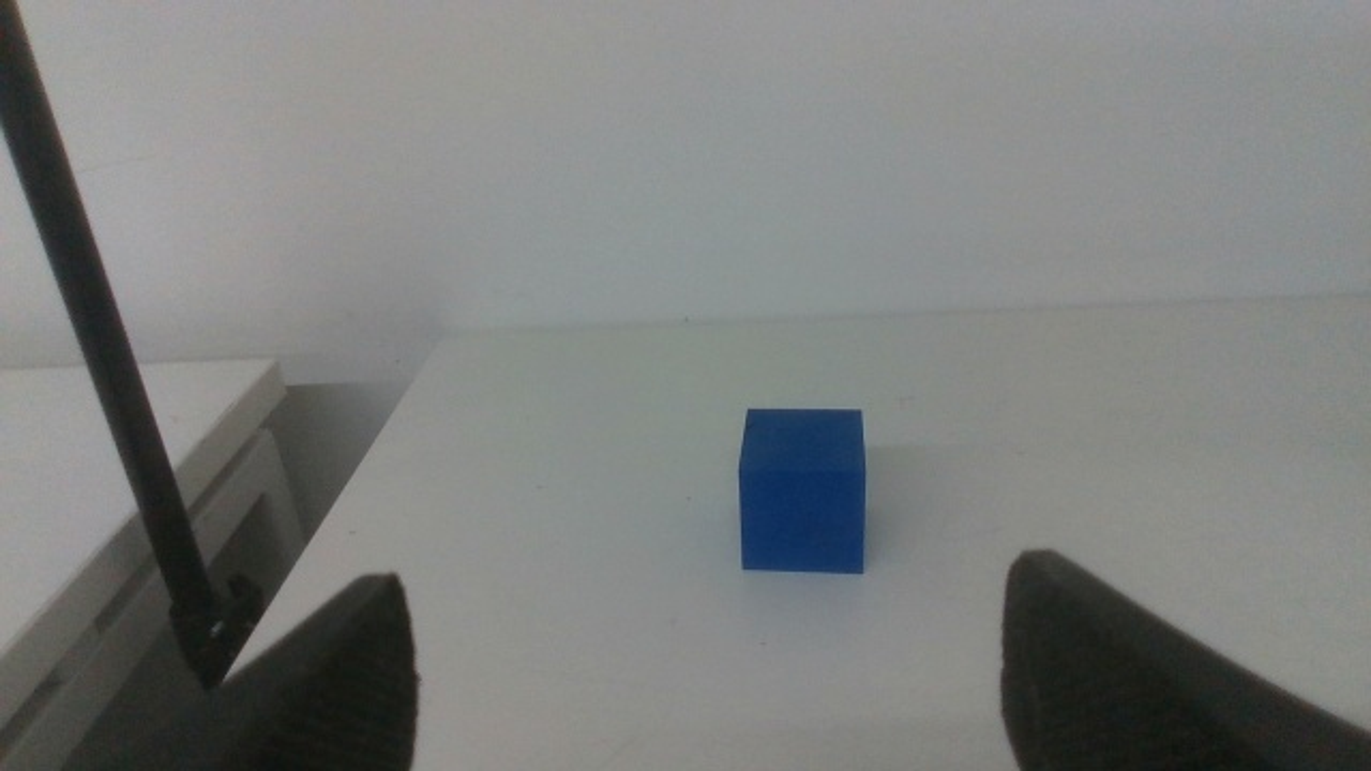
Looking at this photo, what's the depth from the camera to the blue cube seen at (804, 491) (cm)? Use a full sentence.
The distance from the camera to the blue cube seen at (804, 491) is 38.9 cm.
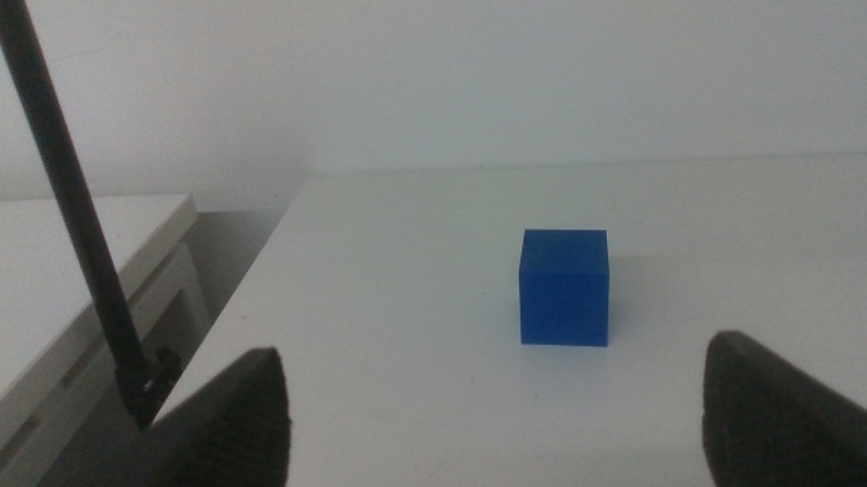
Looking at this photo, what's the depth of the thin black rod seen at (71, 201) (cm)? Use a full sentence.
The distance from the camera to the thin black rod seen at (71, 201) is 41.2 cm.
